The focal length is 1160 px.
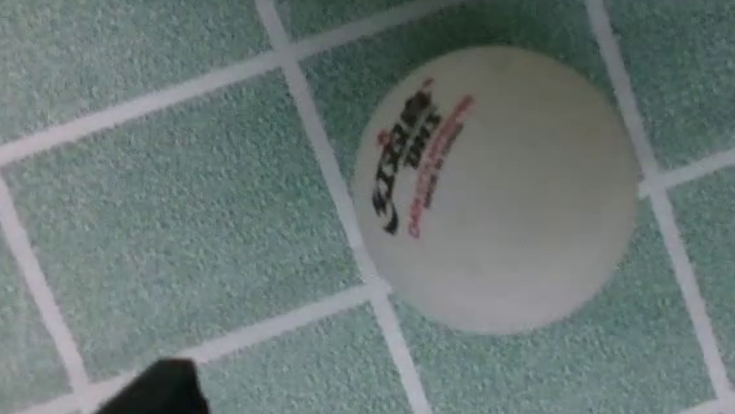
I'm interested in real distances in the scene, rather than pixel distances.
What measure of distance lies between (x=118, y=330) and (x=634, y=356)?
0.083 metres

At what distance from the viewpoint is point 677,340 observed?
7.54 inches

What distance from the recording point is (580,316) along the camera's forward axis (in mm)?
191

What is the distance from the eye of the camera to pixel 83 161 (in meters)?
0.185

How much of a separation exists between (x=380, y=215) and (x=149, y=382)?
2.37 inches

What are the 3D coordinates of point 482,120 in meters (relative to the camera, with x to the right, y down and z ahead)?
(0.016, -0.012, 0.157)

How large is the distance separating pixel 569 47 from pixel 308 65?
4.2cm

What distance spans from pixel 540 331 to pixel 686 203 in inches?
1.26

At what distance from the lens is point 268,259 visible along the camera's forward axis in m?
0.188

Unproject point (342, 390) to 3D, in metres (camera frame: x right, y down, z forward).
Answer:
(-0.004, 0.030, 0.192)

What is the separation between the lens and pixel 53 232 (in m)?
0.187

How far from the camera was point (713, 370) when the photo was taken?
192 millimetres

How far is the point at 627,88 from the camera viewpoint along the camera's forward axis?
7.26 inches

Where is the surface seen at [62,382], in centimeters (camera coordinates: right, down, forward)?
(-4.7, 2.7, 19.1)

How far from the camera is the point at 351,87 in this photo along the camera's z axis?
18.4cm

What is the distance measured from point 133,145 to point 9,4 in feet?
0.091

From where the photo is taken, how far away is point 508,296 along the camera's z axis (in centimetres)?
15.9

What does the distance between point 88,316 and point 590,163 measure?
8.3 centimetres
